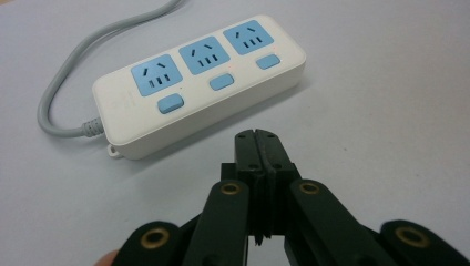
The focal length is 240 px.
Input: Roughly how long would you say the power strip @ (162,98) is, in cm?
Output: 16.5 cm
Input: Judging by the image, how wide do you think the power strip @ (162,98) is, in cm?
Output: 7.3 cm
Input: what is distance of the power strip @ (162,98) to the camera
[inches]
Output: 7.1 in
